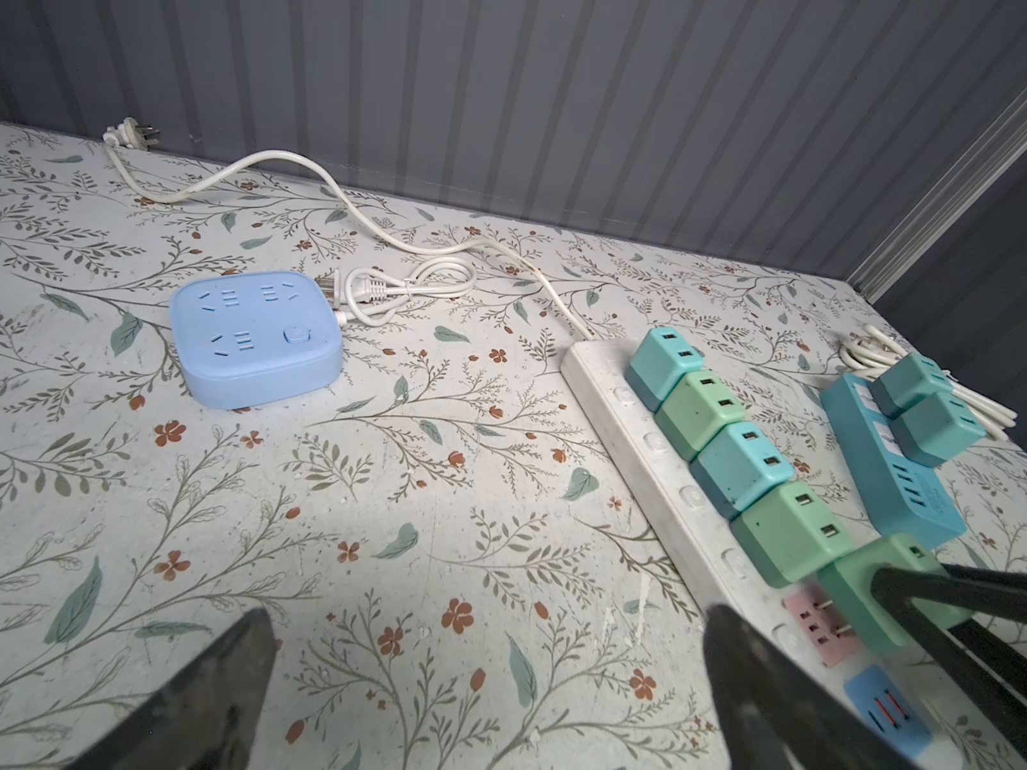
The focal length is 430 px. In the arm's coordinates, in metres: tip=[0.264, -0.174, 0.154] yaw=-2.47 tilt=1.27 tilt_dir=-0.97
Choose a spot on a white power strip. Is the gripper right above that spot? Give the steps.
White power strip: pixel (720, 575)
Going straight down, the gripper lands at: (409, 748)
Error right in the picture ≈ 0.169 m
Error up in the picture ≈ 0.076 m
Picture right, in the arm's axes = (cos(yaw), sin(yaw)) = (cos(-2.47), sin(-2.47)) = (-0.783, -0.622)
Picture up, in the arm's axes = (-sin(yaw), cos(yaw)) = (0.622, -0.783)
Move = error right · picture right + error up · picture up = 0.169 · (-0.783, -0.622) + 0.076 · (0.622, -0.783) = (-0.085, -0.165) m
New position = tip + move = (0.264, -0.174) + (-0.085, -0.165) = (0.179, -0.339) m
Length of the move = √((-0.085)² + (-0.165)²) = 0.186 m
Lined up (within 0.02 m)? 0.186 ≥ 0.02, so no
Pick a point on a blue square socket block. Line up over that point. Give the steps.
Blue square socket block: pixel (908, 504)
Going straight down, the gripper lands at: (409, 748)
Error right in the picture ≈ 0.361 m
Error up in the picture ≈ 0.144 m
Picture right, in the arm's axes = (cos(yaw), sin(yaw)) = (cos(-2.47), sin(-2.47)) = (-0.783, -0.622)
Picture up, in the arm's axes = (-sin(yaw), cos(yaw)) = (0.622, -0.783)
Move = error right · picture right + error up · picture up = 0.361 · (-0.783, -0.622) + 0.144 · (0.622, -0.783) = (-0.193, -0.337) m
New position = tip + move = (0.264, -0.174) + (-0.193, -0.337) = (0.071, -0.511) m
Length of the move = √((-0.193)² + (-0.337)²) = 0.388 m
Lined up to begin with (within 0.02 m)? 0.388 ≥ 0.02, so no
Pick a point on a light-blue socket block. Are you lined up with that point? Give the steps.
Light-blue socket block: pixel (938, 426)
Going straight down, the gripper lands at: (409, 748)
Error right in the picture ≈ 0.394 m
Error up in the picture ≈ 0.194 m
Picture right, in the arm's axes = (cos(yaw), sin(yaw)) = (cos(-2.47), sin(-2.47)) = (-0.783, -0.622)
Picture up, in the arm's axes = (-sin(yaw), cos(yaw)) = (0.622, -0.783)
Move = error right · picture right + error up · picture up = 0.394 · (-0.783, -0.622) + 0.194 · (0.622, -0.783) = (-0.188, -0.397) m
New position = tip + move = (0.264, -0.174) + (-0.188, -0.397) = (0.076, -0.571) m
Length of the move = √((-0.188)² + (-0.397)²) = 0.439 m
Lined up (within 0.02 m)? 0.439 ≥ 0.02, so no
